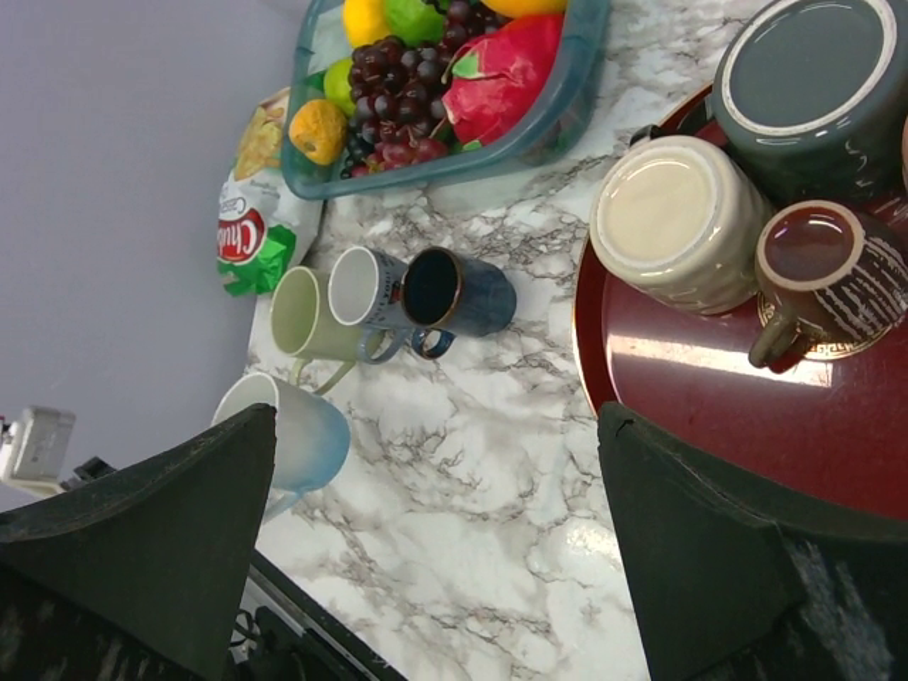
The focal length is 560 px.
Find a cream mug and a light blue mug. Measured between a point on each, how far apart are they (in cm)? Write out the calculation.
Cream mug: at (678, 219), depth ~ 29.0 cm
Light blue mug: at (309, 426), depth ~ 45.9 cm
Offset across the image ~ 27.2 cm
Depth offset = 45.9 - 29.0 = 16.9 cm
Straight-line distance = sqrt(offset across the image**2 + depth offset**2) = sqrt(27.2**2 + 16.9**2) = 32.0 cm
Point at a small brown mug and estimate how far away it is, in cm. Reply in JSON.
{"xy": [830, 263], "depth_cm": 24.0}
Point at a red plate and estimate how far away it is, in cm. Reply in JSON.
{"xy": [817, 426], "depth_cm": 30.9}
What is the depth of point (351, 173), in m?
0.583
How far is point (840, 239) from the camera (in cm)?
23.9
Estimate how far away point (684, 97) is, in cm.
38.8
